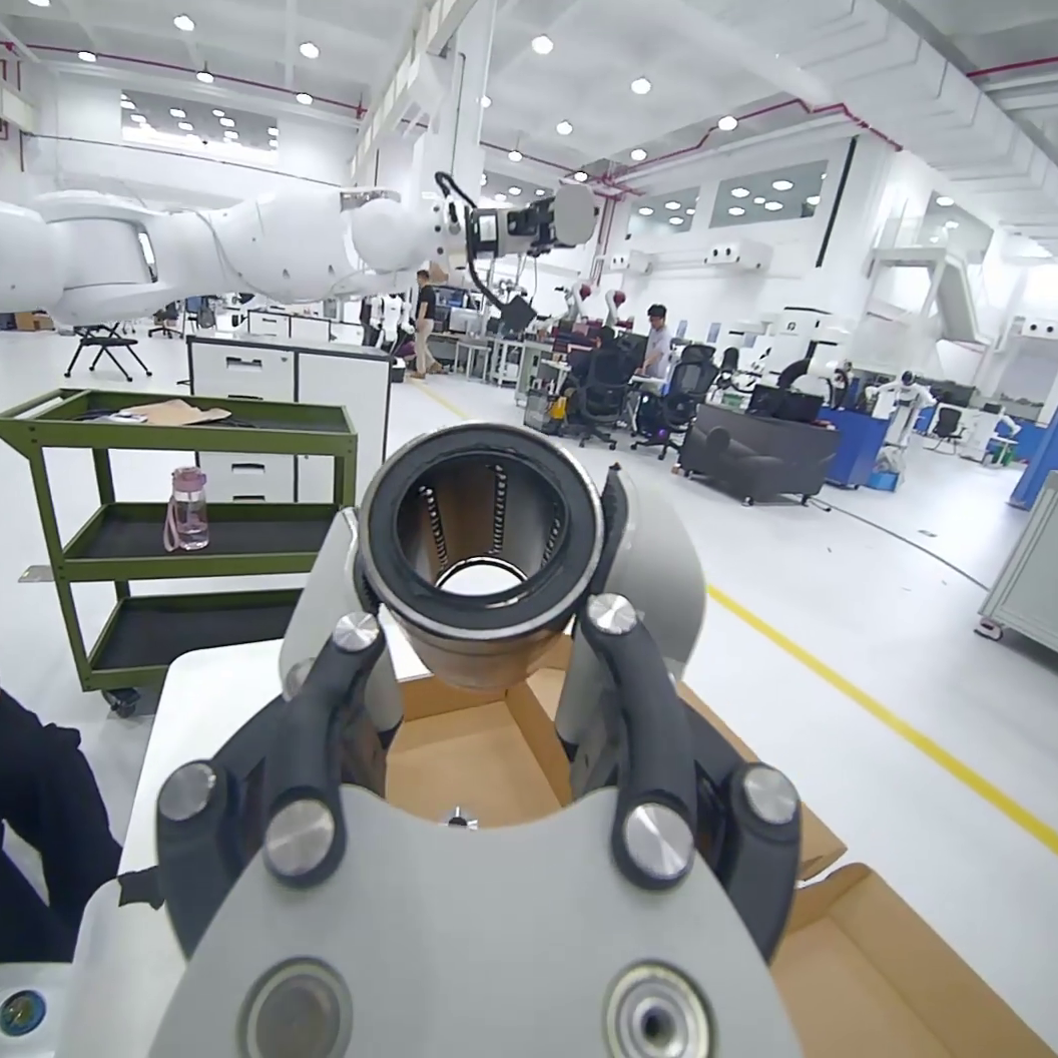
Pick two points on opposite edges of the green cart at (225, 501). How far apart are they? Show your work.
True span ≈ 69.9 cm
Opposite edges: (51, 566), (356, 454)
Apparent span = sqrt((356 - 51)^2 + (566 - 454)^2) = 325 px
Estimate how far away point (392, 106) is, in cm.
449.1
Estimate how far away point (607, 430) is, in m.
4.28
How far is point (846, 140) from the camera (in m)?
4.15
